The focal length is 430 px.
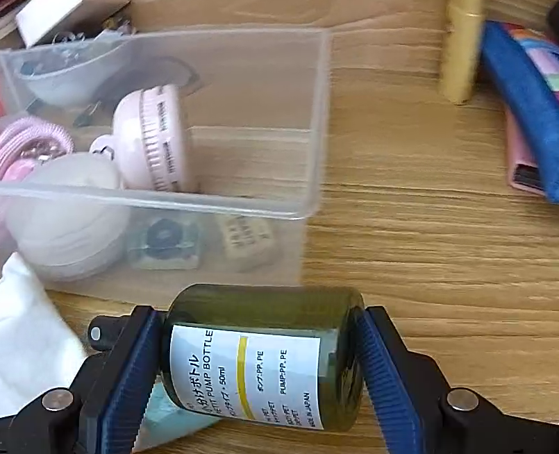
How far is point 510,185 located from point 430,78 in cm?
14.6

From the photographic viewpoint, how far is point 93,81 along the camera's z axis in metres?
0.279

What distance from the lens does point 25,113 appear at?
30.3cm

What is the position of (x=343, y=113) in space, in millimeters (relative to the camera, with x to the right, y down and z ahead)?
(48, -83, 306)

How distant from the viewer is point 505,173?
0.822 feet

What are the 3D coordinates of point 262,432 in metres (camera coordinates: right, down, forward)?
(-0.006, 0.078, 0.150)

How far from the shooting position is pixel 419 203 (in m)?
0.235

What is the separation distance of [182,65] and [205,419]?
0.215 m

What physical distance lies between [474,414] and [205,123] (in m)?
0.262

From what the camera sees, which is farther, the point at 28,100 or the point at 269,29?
the point at 28,100

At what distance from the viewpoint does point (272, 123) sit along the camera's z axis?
0.285 metres

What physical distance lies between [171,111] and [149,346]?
0.429ft

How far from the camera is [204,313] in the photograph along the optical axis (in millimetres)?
112

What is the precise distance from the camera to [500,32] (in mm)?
265

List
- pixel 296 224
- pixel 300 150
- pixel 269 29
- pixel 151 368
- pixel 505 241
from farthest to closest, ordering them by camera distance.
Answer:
pixel 300 150, pixel 269 29, pixel 505 241, pixel 296 224, pixel 151 368

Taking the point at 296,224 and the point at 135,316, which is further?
the point at 296,224

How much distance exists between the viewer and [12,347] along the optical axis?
12.7cm

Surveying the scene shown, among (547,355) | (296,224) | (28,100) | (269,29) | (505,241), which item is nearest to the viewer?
(296,224)

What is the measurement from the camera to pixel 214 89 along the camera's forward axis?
10.72 inches

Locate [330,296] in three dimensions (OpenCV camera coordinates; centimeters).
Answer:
(1.4, 1.9, 11.4)

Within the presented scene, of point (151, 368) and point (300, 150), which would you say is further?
point (300, 150)

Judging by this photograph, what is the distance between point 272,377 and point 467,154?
0.226 metres

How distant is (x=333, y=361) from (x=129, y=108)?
0.538ft
